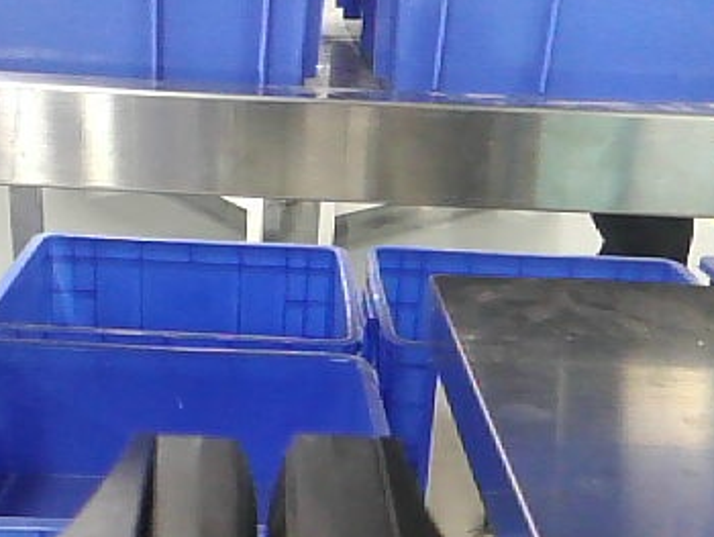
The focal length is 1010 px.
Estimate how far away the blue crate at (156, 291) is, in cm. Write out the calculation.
Real size ≈ 40.1 cm
Endpoints: (0, 285), (361, 300)
Size in the image = sqrt((361 - 0)^2 + (300 - 285)^2) = 361 px
Distance from the camera = focal length * real size / size in the image = 1010 * 40.1 / 361 = 112.2 cm
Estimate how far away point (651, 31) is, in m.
0.610
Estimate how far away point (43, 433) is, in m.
1.020
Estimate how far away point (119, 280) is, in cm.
122.3
